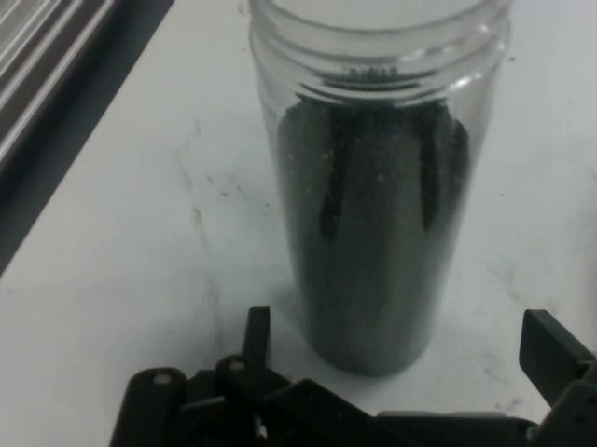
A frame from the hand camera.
[INFO] lens-to-point (396,348) distance: 23.8cm
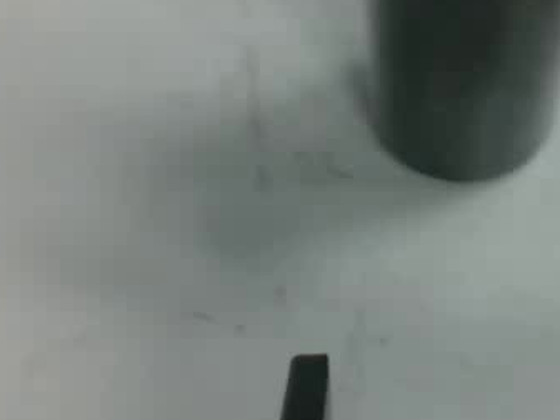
[INFO] lens-to-point (499,7) distance: 25.9cm
